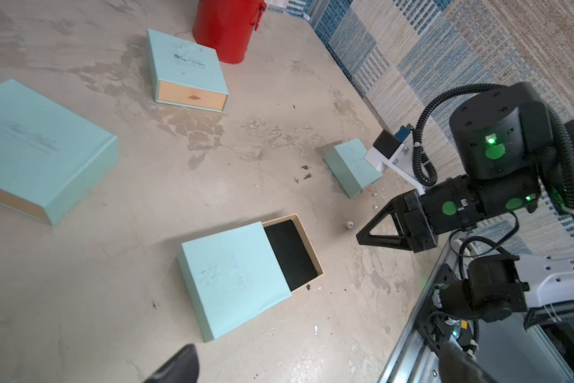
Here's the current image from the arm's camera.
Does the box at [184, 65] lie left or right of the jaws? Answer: Left!
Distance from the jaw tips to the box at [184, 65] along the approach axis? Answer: Something like 32.5 cm.
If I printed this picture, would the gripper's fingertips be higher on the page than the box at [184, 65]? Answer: No.
